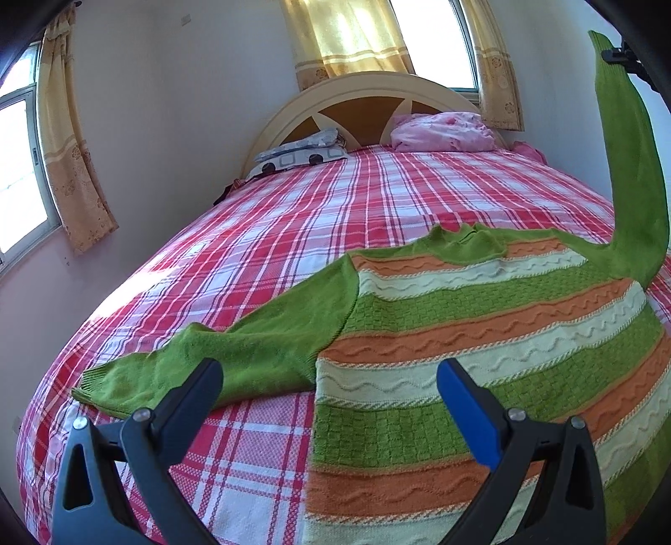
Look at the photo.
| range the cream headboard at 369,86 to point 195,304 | 158.9 cm. |
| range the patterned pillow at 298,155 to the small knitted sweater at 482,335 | 134.9 cm. |
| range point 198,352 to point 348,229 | 30.2 cm. |
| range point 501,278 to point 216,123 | 200.9 cm. |
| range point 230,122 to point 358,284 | 184.3 cm. |
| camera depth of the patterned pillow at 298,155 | 126.7 cm. |
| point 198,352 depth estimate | 23.8 cm. |
